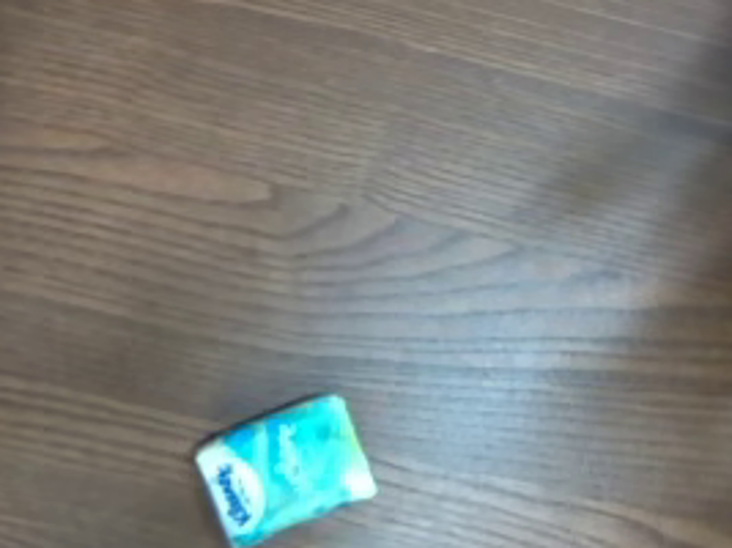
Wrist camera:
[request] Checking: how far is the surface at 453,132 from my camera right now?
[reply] 47.1 cm
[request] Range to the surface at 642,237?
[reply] 46.9 cm
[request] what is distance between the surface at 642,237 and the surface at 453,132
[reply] 11.4 cm
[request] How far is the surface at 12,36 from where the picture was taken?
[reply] 46.5 cm
